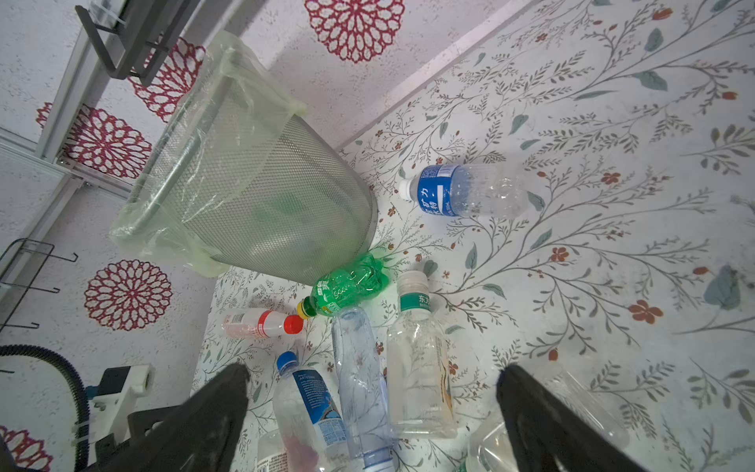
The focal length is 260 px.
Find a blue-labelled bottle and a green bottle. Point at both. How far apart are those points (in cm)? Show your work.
Blue-labelled bottle: pixel (436, 194), depth ≈ 33.4 cm
Green bottle: pixel (358, 281), depth ≈ 37.5 cm
Gap in the image plane ≈ 15.0 cm
Depth gap = 37.5 - 33.4 = 4.1 cm
Total distance = √(gap in the image plane² + depth gap²) = √(15.0² + 4.1²) = 15.6 cm
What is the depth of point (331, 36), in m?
0.49
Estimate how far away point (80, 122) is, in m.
0.58
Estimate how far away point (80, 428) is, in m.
0.28
